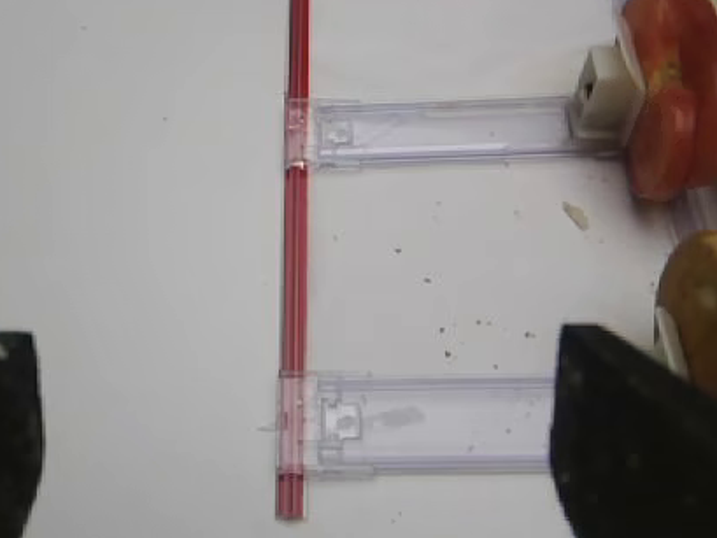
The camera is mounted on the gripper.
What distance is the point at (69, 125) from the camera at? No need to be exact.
0.41 m
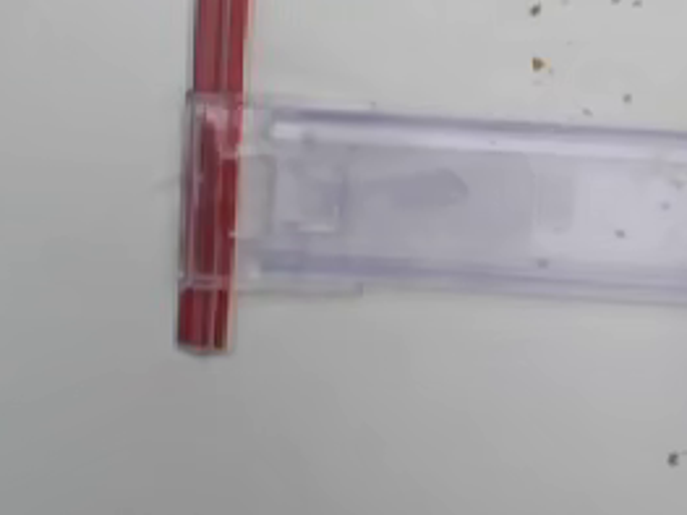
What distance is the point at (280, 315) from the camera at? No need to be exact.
0.26 m
